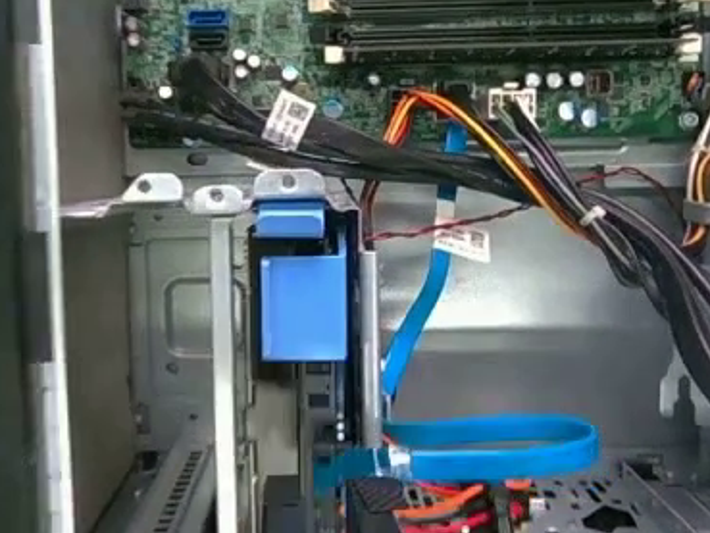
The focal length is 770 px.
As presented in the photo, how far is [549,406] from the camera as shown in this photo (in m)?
0.364

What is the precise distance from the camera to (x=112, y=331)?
0.313 metres

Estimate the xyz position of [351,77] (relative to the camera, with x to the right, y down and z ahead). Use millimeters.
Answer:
(-2, -80, 321)

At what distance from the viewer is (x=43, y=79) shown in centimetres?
17.1

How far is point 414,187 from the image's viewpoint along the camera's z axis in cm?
29.1

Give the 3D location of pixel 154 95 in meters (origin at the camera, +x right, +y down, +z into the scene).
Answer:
(-0.085, -0.073, 0.315)

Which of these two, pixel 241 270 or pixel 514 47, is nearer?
pixel 241 270

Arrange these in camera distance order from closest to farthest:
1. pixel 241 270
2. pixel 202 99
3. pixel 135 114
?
pixel 241 270 → pixel 202 99 → pixel 135 114

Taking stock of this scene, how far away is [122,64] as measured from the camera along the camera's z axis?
1.027 ft

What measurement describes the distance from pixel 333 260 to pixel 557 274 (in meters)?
0.191

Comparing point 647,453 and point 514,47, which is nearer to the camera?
point 514,47

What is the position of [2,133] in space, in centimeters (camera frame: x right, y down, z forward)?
(-8.1, -3.1, 16.7)

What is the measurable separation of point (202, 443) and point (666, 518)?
19.1 centimetres

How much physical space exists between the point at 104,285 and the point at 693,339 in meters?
0.211

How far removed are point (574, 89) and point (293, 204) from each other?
0.183 meters

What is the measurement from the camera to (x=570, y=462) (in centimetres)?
20.2

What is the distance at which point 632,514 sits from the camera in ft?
1.058

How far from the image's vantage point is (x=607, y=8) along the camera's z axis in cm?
31.7

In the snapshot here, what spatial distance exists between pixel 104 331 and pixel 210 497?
7.6 centimetres

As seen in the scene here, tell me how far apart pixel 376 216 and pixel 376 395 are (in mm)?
99

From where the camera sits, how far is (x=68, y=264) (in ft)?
0.835

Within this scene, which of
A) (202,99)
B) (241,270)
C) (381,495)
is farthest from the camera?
(202,99)

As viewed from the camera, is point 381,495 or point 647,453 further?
point 647,453
